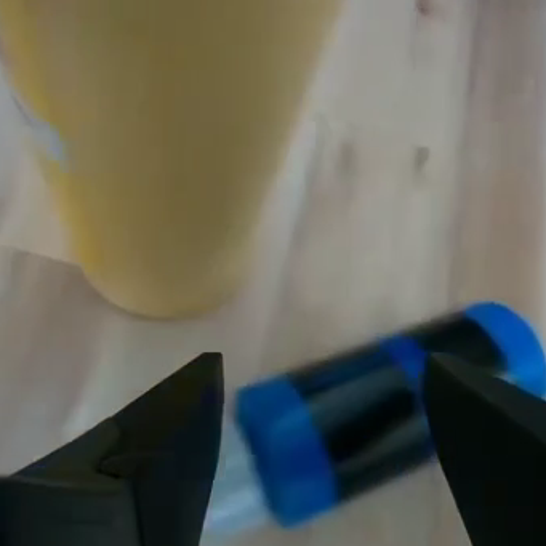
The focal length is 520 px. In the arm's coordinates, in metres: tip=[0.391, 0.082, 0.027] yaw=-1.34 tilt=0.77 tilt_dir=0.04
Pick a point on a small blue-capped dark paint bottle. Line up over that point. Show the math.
Small blue-capped dark paint bottle: at (388, 405)
Spot straight below the gripper: (319, 385)
Gap right in the image ~ 0.016 m
Gap up in the image ~ -0.005 m
Image right, in the arm's axes = (cos(yaw), sin(yaw)) = (cos(-1.34), sin(-1.34)) = (0.229, -0.973)
Image up, in the arm's axes = (-sin(yaw), cos(yaw)) = (0.973, 0.229)
Move = gap right * image right + gap up * image up = 0.016 * (0.229, -0.973) + (-0.005) * (0.973, 0.229) = (-0.001, -0.017) m
Target = tip + move = (0.391, 0.082) + (-0.001, -0.017) = (0.390, 0.065) m
Distance to move = sqrt((-0.001)**2 + (-0.017)**2) = 0.017 m
Lined up before the move (within 0.02 m)? 0.017 < 0.02, so yes
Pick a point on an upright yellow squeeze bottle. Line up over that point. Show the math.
Upright yellow squeeze bottle: at (165, 138)
Spot straight below the gripper: (319, 385)
Gap right in the image ~ -0.034 m
Gap up in the image ~ 0.025 m
Image right, in the arm's axes = (cos(yaw), sin(yaw)) = (cos(-1.34), sin(-1.34)) = (0.229, -0.973)
Image up, in the arm's axes = (-sin(yaw), cos(yaw)) = (0.973, 0.229)
Move = gap right * image right + gap up * image up = -0.034 * (0.229, -0.973) + 0.025 * (0.973, 0.229) = (0.017, 0.039) m
Target = tip + move = (0.391, 0.082) + (0.017, 0.039) = (0.408, 0.121) m
Distance to move = sqrt(0.017**2 + 0.039**2) = 0.043 m
Lined up before the move (within 0.02 m)? 0.043 >= 0.02, so no
